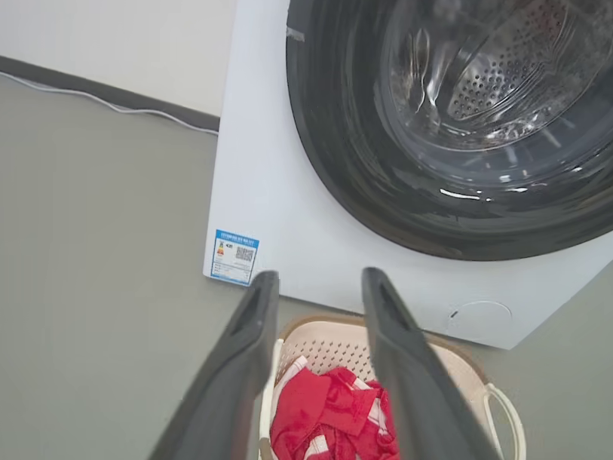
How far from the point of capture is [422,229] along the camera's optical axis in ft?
1.671

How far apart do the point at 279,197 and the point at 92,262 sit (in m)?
0.377

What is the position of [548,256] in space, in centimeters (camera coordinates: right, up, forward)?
(36.9, -4.0, 54.5)

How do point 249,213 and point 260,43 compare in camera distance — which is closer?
point 260,43

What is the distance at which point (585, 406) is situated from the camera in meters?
0.679

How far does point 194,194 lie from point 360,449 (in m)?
0.624

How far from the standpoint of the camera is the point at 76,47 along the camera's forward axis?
1.032 m

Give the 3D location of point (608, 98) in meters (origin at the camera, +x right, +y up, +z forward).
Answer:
(0.357, 0.156, 0.411)

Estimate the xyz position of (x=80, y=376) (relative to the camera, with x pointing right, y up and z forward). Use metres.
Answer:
(-0.315, -0.205, 0.526)

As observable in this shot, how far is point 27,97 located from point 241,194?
0.838 metres

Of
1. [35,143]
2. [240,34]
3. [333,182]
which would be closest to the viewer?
[240,34]

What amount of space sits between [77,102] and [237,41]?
861 mm

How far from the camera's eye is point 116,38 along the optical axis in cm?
100.1

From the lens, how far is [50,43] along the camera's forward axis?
103.0 cm

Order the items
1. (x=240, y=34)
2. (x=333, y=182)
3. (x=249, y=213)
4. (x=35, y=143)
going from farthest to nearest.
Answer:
(x=35, y=143)
(x=249, y=213)
(x=333, y=182)
(x=240, y=34)

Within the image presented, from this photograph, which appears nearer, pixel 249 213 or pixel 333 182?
pixel 333 182

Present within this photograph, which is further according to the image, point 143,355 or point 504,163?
point 143,355

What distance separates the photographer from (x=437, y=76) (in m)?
0.444

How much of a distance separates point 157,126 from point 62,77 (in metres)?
0.328

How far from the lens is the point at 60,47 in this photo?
3.396 ft

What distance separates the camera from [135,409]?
510mm

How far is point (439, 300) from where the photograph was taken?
641mm

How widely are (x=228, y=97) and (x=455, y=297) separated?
485 mm
